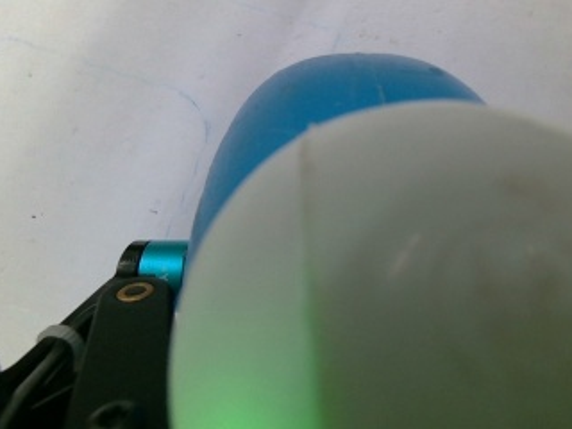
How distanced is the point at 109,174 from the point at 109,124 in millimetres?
33

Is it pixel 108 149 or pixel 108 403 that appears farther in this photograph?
pixel 108 149

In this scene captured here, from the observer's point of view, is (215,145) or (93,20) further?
(93,20)

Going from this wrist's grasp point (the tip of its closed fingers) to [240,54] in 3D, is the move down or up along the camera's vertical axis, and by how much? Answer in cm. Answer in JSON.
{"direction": "up", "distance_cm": 10.9}

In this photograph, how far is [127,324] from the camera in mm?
69

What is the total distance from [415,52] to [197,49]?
14.0 centimetres

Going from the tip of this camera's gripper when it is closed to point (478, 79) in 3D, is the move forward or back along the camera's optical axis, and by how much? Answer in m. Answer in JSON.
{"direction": "forward", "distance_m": 0.122}

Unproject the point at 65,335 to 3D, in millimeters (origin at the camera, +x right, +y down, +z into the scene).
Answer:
(-39, 22, 71)

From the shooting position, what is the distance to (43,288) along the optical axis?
0.223 meters

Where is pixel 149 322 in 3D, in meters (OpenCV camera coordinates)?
(-0.024, 0.019, 0.070)

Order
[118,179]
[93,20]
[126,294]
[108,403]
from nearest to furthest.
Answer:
[108,403]
[126,294]
[118,179]
[93,20]

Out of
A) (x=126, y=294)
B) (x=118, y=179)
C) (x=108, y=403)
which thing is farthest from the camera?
(x=118, y=179)

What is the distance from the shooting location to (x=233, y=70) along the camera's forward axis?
9.72 inches

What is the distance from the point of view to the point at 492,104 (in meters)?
0.230

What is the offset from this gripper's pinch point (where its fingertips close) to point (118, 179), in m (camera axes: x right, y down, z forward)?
(-0.116, -0.027, 0.123)

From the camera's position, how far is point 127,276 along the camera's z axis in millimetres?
86

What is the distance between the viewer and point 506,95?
23.0 centimetres

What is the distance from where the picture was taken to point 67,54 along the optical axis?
25.8cm

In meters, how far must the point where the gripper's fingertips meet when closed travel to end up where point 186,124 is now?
0.162

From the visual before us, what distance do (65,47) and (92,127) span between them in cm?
6.3

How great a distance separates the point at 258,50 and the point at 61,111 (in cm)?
12.9

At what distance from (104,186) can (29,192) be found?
4.5 cm

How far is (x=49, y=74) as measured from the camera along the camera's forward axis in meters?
0.255

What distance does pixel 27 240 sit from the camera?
0.755ft

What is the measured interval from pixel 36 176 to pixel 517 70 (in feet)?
0.993

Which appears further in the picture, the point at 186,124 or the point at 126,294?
the point at 186,124

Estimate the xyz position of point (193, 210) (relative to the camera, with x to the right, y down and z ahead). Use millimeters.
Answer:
(-53, -3, 227)
